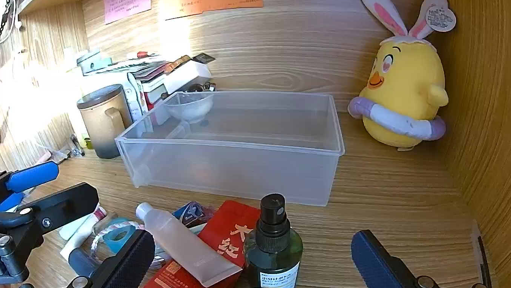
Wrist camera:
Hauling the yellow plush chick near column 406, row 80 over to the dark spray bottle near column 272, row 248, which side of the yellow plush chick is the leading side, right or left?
Left
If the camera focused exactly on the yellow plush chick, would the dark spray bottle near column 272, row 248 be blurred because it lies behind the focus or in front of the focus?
In front of the focus
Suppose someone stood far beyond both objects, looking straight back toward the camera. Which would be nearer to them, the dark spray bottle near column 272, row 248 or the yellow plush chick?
The yellow plush chick
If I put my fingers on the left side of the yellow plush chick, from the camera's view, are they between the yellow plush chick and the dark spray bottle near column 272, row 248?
Yes
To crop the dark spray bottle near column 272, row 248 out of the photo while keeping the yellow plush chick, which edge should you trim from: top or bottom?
Bottom
